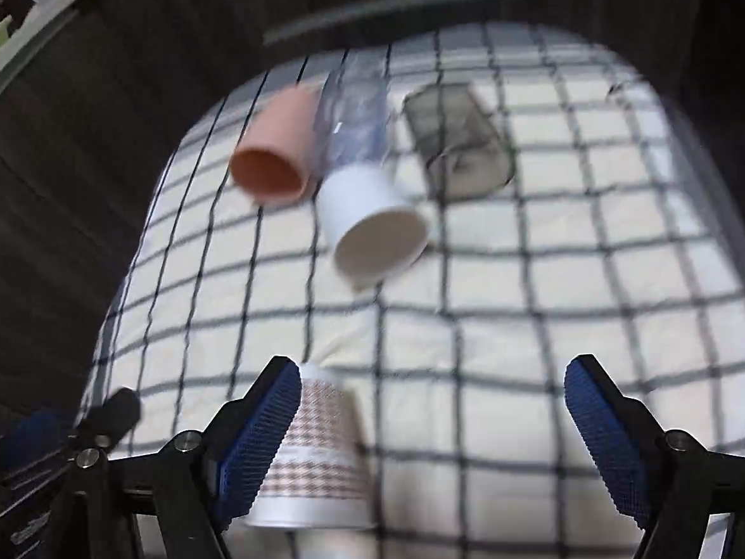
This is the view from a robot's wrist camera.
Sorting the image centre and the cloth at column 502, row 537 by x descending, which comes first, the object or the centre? the object
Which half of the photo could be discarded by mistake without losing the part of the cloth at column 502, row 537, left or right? left
